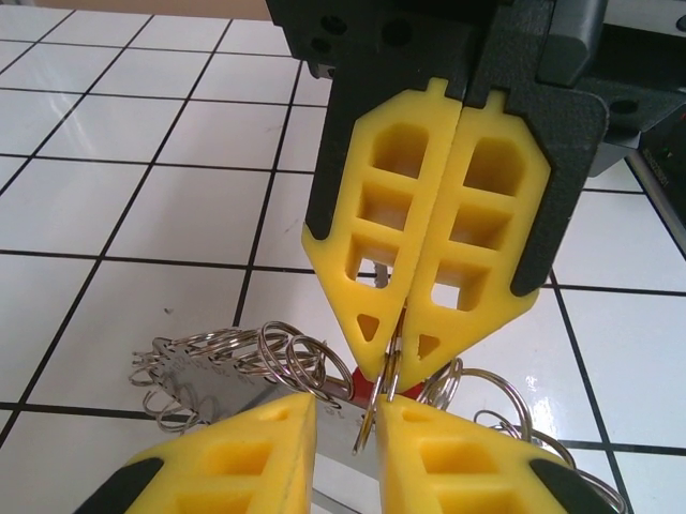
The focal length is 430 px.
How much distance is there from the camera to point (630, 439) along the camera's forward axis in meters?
0.21

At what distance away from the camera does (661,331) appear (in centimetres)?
25.6

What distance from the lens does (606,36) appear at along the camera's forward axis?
99 millimetres

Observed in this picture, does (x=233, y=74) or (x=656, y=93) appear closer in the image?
(x=656, y=93)

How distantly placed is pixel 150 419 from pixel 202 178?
189 mm

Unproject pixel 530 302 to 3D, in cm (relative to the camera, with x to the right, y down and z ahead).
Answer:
(4.0, 0.9, 8.8)

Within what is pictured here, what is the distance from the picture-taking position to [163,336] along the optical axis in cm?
24.5

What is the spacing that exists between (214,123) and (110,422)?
267 millimetres

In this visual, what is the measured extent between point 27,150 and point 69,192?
0.245 feet

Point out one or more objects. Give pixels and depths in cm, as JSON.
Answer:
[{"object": "white tiled table", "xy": [129, 214], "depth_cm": 30.7}]

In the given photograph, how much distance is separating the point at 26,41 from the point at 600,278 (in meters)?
0.62

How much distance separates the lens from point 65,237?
0.956ft

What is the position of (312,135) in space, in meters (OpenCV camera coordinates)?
(-0.025, -0.110, 0.375)

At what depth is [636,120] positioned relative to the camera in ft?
0.36

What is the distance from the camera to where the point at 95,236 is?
0.29 meters

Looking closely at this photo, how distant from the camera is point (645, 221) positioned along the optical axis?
0.32 metres

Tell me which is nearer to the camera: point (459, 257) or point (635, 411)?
point (459, 257)

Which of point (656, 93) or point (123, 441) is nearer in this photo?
point (656, 93)
